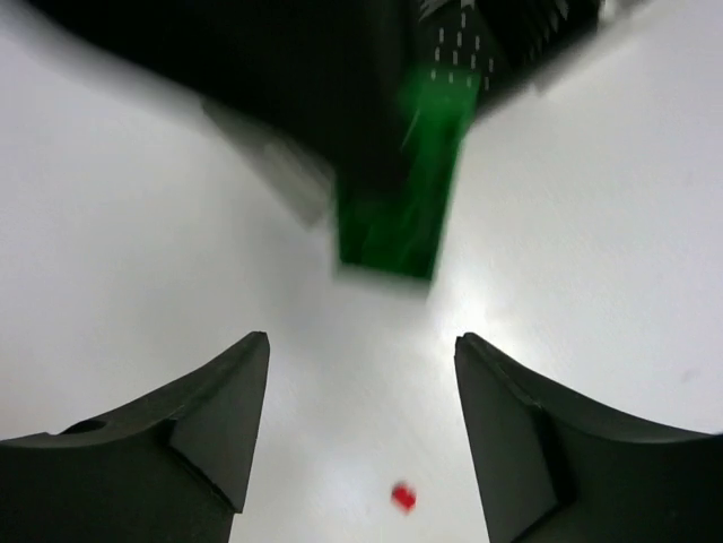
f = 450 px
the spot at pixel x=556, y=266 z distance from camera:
0.304 m
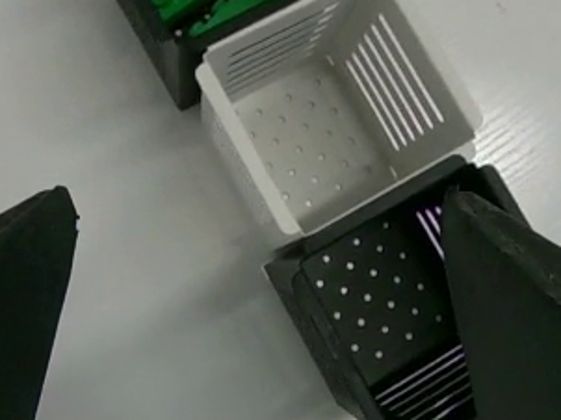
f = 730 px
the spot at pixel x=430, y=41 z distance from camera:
0.267 m
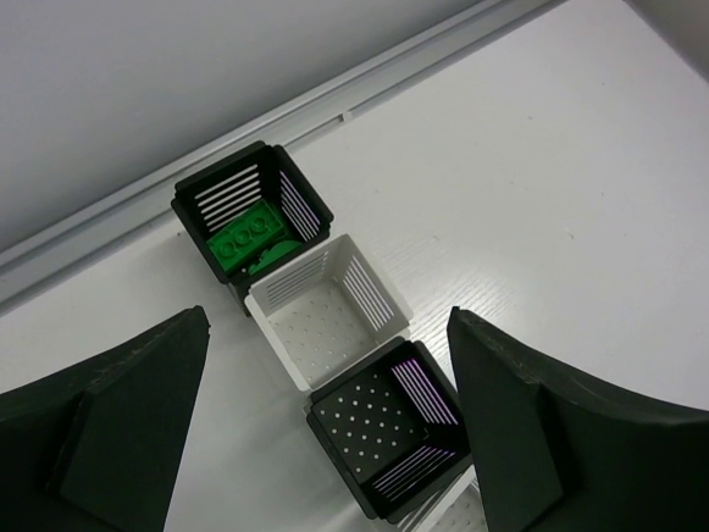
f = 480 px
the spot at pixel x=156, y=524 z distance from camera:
0.111 m
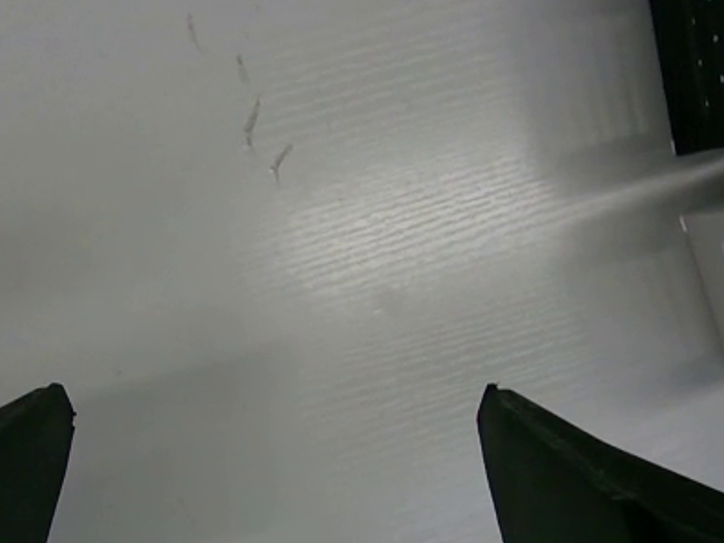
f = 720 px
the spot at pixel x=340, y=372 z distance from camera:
0.282 m
